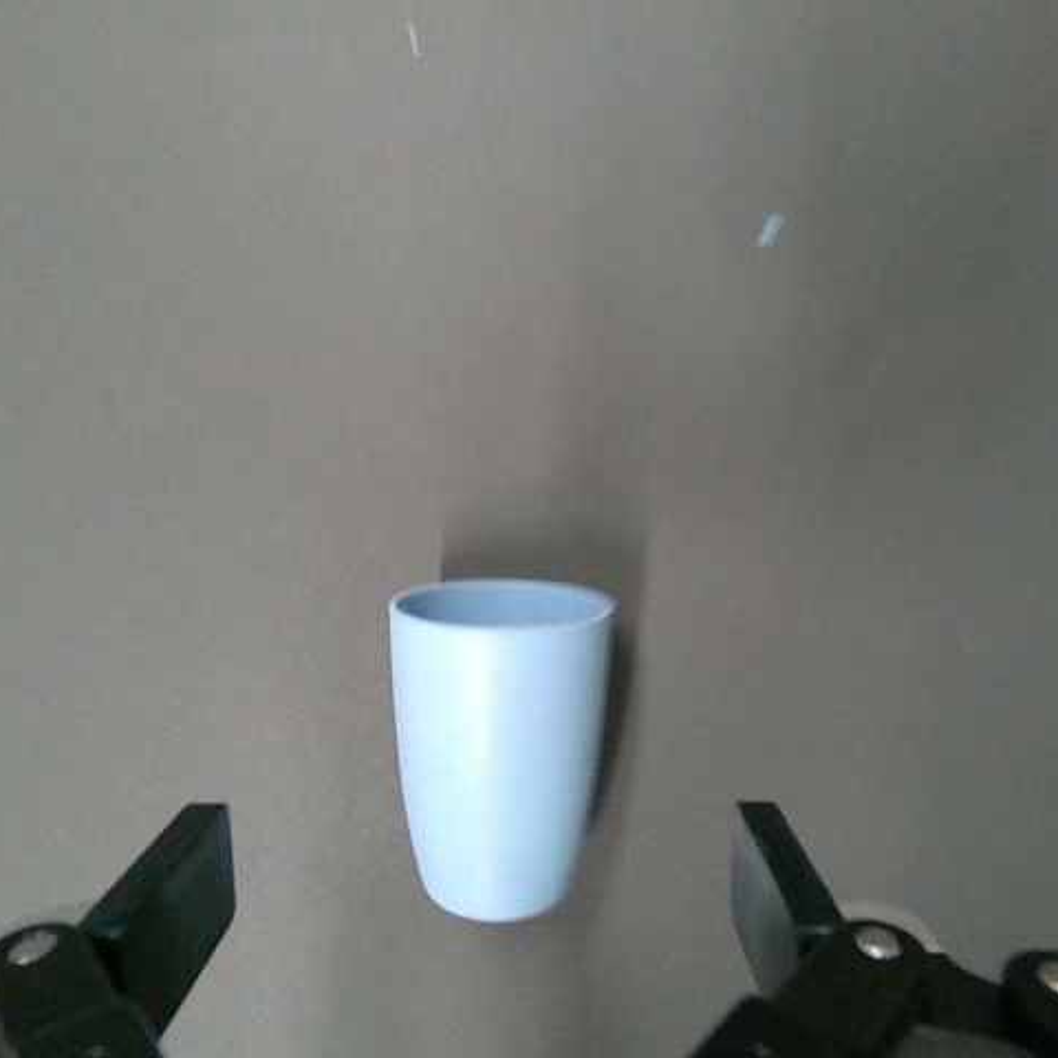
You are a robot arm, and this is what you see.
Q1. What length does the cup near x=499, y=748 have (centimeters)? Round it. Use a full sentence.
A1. Lengthwise, the cup near x=499, y=748 comes in at around 12 cm.

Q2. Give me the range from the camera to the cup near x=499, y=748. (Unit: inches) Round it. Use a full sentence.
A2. The estimated depth of the cup near x=499, y=748 from the camera is 11 in.

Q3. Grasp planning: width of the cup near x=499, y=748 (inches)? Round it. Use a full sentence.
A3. For the cup near x=499, y=748, the width is 3 in.

